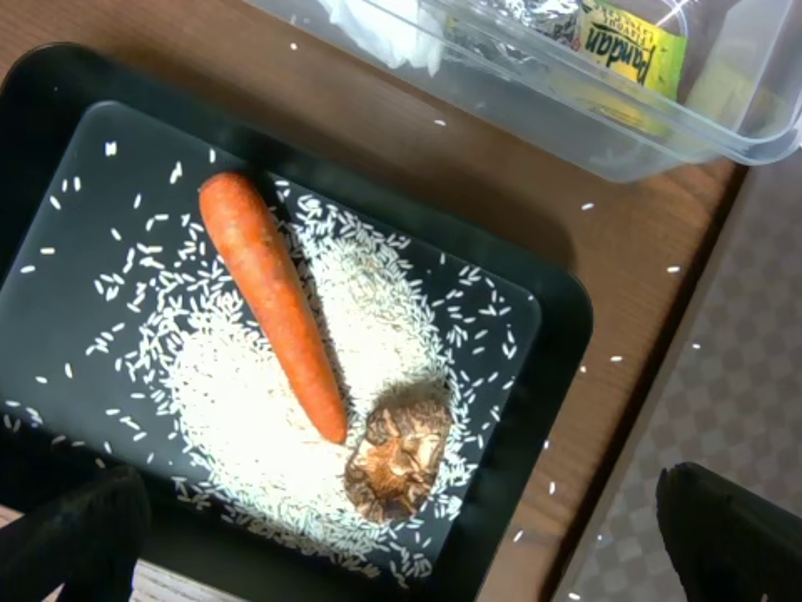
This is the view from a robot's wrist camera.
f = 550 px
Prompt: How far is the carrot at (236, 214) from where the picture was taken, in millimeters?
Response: 239mm.

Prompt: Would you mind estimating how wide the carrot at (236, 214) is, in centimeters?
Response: I'd estimate 2.3cm.

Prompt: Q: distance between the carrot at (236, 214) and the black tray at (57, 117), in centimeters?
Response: It's about 9.8cm.

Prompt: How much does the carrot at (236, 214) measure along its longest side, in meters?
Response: around 0.128m

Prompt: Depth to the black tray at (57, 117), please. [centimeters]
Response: 24.8cm.

